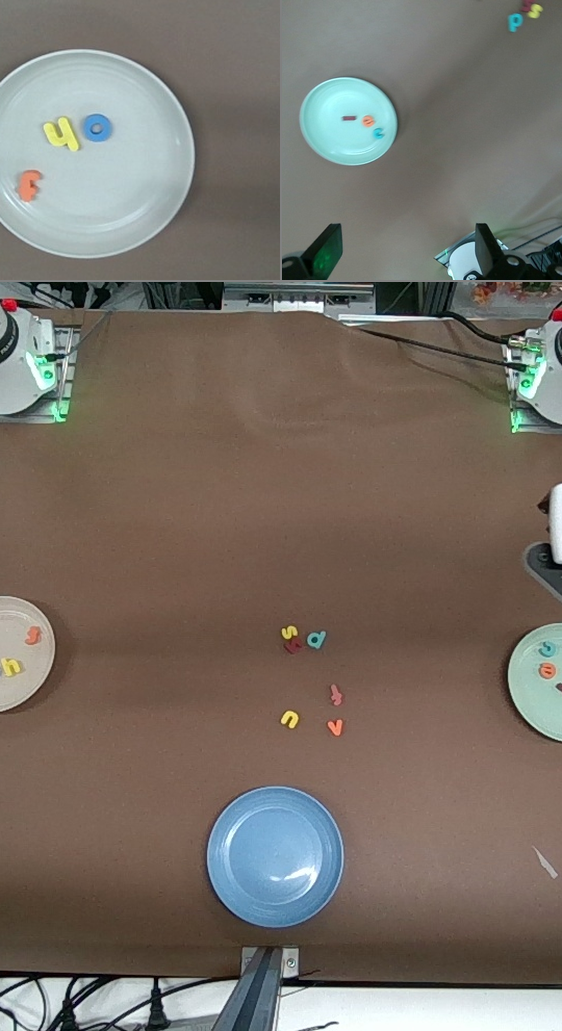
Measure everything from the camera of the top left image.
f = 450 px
Q: how far away is the spot at pixel [106, 194] from the camera in this shot
[A] 10.8 inches [B] 17.0 inches [C] 6.9 inches
A: B
Q: how far away is the beige plate at [129, 195] from the camera in this shot
[A] 17.0 inches [B] 11.0 inches
A: A
Q: how far away is the spot at pixel [255, 11] from the camera in this shot
[A] 15.4 inches [B] 7.2 inches
A: A
